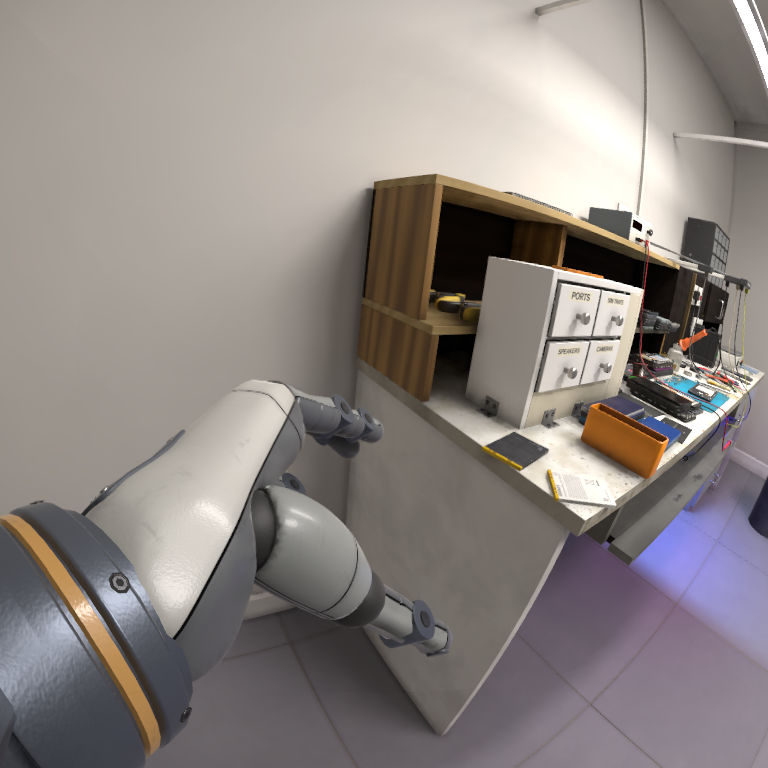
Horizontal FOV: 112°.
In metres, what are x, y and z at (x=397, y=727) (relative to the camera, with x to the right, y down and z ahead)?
(0.032, 0.823, 0.688)

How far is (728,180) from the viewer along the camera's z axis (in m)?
1.714

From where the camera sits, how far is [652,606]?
1.019 metres

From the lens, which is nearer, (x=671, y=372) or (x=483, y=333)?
(x=483, y=333)

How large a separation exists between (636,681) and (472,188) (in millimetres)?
1348

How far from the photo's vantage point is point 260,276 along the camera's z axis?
663 mm

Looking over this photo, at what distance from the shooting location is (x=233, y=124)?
530mm

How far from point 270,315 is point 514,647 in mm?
1097

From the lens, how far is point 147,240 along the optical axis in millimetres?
538

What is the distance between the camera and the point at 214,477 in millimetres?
83

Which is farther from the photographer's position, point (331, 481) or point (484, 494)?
point (331, 481)

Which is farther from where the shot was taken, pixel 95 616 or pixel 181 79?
pixel 181 79

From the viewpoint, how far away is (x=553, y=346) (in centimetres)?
52.2

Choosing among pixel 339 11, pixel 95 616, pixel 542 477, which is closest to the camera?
pixel 95 616

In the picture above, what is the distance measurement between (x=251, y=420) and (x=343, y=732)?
0.981 meters

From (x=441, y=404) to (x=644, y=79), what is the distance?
157.3 cm

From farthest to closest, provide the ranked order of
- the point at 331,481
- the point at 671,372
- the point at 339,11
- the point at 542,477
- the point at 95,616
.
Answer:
the point at 671,372
the point at 331,481
the point at 339,11
the point at 542,477
the point at 95,616

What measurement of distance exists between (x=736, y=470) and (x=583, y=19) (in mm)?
2820

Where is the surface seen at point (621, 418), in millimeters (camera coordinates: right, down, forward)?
(352, 51, 509)

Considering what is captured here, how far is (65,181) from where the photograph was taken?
42.4 cm

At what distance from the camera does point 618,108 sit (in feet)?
3.117

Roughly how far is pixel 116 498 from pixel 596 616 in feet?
4.676

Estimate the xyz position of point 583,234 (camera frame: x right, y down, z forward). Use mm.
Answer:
(510, -382, 867)
